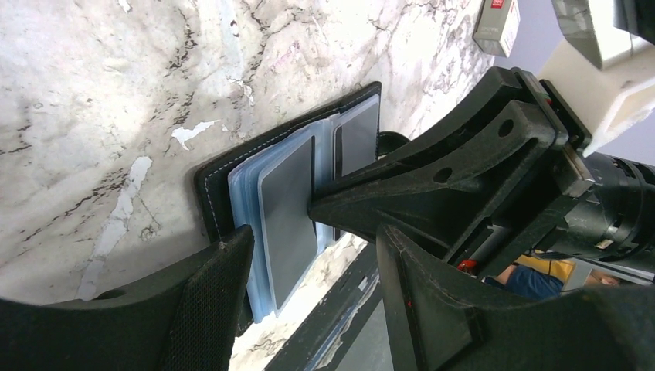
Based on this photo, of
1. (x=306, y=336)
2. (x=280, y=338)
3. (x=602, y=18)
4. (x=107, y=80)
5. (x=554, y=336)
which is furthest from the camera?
(x=306, y=336)

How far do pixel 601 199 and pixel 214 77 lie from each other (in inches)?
7.01

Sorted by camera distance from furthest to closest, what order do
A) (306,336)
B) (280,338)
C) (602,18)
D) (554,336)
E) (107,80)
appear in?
(306,336) > (280,338) > (602,18) > (107,80) > (554,336)

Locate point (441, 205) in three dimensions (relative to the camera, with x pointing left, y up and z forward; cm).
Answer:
(-5.5, -0.8, 16.7)

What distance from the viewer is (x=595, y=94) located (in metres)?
0.130

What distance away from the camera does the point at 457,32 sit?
0.366 metres

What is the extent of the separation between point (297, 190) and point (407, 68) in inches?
6.42

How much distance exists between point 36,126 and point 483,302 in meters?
0.114

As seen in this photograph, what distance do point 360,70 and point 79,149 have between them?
16.3cm

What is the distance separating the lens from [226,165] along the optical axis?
13.6cm

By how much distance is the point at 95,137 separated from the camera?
9.7cm

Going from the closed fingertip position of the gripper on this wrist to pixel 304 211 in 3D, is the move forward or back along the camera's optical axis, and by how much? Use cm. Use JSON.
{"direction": "forward", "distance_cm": 4.4}

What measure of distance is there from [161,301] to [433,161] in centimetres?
14.6

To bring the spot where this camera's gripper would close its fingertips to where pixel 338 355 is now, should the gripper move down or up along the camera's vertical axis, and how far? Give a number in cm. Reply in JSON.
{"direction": "down", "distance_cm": 15.3}

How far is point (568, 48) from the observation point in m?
0.150

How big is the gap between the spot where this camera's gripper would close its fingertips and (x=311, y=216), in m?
0.045

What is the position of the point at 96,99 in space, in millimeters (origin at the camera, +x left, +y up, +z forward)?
(67, 26, 95)

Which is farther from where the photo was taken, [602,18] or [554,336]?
[602,18]

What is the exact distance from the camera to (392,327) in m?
0.116

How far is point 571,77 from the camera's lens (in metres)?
0.145

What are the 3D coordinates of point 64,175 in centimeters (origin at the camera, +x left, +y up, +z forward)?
(7.5, 0.4, 9.4)

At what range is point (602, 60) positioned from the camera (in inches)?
4.94

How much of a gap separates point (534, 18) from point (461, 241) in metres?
0.582

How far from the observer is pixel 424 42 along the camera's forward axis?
29.1 cm

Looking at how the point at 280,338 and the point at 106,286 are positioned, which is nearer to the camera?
the point at 106,286

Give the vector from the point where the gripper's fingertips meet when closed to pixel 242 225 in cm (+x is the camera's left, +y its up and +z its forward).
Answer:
(3.2, 0.3, -0.1)

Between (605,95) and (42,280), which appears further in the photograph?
(605,95)
